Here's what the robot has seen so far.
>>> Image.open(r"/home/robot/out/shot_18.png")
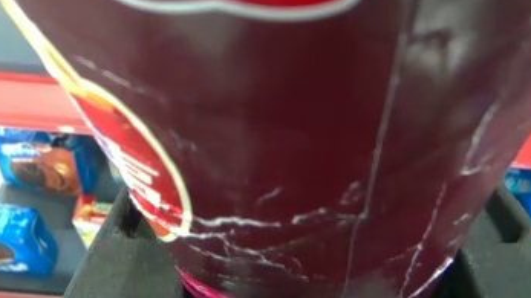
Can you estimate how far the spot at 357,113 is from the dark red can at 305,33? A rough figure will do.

Somewhere around 10 mm.

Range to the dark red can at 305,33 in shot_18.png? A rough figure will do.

Maybe 38 mm.

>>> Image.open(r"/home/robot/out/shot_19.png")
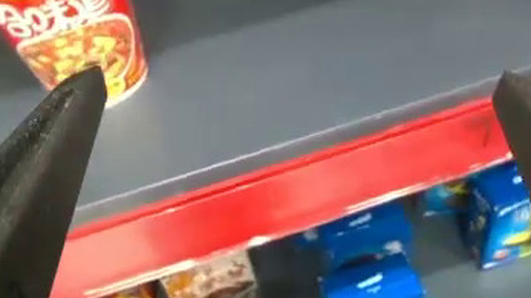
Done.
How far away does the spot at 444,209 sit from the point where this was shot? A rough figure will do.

The camera is 655 mm from the spot at 444,209.

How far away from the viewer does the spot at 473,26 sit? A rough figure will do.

It's roughly 316 mm from the lens.

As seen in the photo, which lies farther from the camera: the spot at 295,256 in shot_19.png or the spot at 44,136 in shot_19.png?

The spot at 295,256 in shot_19.png sits farther back.

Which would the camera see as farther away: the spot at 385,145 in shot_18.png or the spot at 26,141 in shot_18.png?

The spot at 26,141 in shot_18.png lies farther out.

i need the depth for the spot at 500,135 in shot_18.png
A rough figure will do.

Depth: 51 mm.

